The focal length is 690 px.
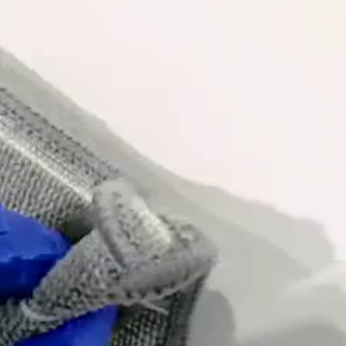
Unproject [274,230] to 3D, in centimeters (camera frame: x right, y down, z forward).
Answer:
(2.2, 1.3, 15.4)

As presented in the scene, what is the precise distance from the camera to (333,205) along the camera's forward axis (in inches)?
5.84

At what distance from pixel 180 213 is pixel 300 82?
4.0 cm

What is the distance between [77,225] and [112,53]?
0.04 m

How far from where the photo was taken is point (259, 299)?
0.16 meters

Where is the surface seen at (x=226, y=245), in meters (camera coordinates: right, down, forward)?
(0.012, 0.016, 0.157)

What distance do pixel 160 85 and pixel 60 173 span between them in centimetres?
3.0

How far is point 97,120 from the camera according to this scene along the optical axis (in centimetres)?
15.6

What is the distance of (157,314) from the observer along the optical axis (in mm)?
156

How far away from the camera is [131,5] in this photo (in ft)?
0.48

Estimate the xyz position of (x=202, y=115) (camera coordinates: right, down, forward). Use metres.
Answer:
(0.006, -0.012, 0.150)

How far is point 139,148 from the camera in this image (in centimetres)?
15.6

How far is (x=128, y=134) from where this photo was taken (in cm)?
15.5

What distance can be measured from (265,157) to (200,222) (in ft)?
0.07

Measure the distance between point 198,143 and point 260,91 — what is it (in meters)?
0.02

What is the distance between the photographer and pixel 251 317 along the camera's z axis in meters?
0.16

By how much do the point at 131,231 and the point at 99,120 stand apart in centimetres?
3.4

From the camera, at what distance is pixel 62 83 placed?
0.15m
